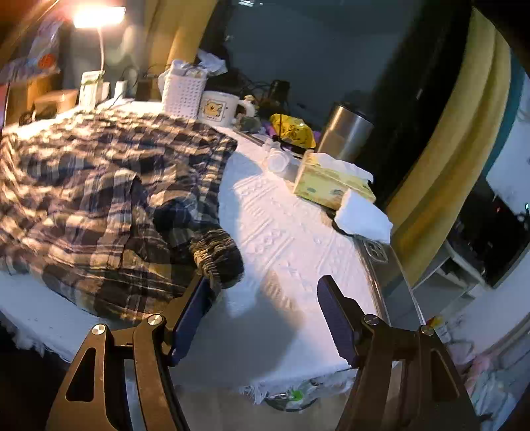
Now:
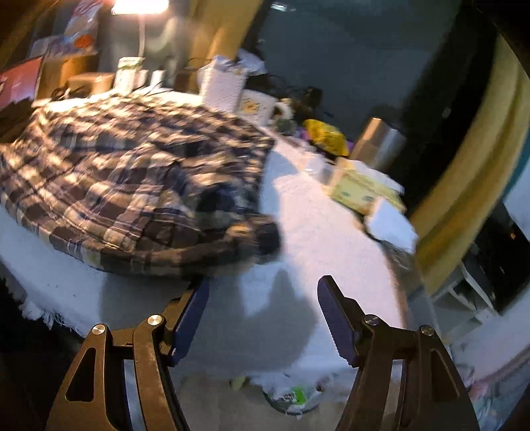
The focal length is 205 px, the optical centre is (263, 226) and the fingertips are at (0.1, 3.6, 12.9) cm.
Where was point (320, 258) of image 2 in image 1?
[292, 262]
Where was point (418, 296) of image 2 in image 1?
[395, 289]
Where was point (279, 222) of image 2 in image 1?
[241, 230]
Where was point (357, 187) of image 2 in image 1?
[323, 181]
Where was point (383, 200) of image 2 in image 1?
[352, 192]
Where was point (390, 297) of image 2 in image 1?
[367, 295]
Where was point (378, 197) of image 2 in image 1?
[347, 190]
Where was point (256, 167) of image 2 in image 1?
[214, 174]
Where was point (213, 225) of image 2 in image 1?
[174, 243]
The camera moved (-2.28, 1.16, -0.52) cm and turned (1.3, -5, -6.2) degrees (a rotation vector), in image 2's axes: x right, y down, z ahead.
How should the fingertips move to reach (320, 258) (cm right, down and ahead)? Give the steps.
In image 1: (292, 262)
Lens distortion: too large to triangulate
Depth by eye ≈ 19.6 cm
Right of the camera ≈ 5.6 cm
Down from the camera ≈ 3.2 cm
From the fingertips = (right, down, depth) − fingertips = (5.6, 3.2, 19.6) − (0.1, 3.6, 12.9) = (5.5, -0.4, 6.7) cm
Between the fingers? no
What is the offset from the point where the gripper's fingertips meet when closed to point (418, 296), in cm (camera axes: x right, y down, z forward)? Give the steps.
In image 1: (395, 289)
Lens distortion: too large to triangulate
Depth by eye ≈ 19.6 cm
Right of the camera ≈ 20.0 cm
Down from the camera ≈ 9.0 cm
From the fingertips = (right, down, depth) − fingertips = (20.0, 9.0, 19.6) − (0.1, 3.6, 12.9) = (19.9, 5.4, 6.7) cm
Between the fingers? no
